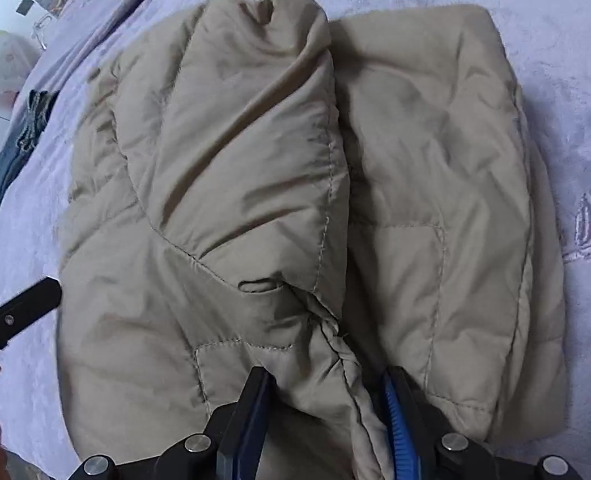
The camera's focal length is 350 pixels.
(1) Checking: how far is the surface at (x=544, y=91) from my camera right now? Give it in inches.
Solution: Close to 7.1 in.
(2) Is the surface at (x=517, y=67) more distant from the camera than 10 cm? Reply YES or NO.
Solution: YES
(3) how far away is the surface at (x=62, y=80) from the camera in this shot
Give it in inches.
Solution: The depth is 29.9 in.
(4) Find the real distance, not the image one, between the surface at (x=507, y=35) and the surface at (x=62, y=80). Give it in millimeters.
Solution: I get 1050 mm.
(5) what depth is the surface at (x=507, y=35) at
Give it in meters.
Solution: 0.203 m or so.
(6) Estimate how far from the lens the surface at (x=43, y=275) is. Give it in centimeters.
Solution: About 51.6 cm from the camera.
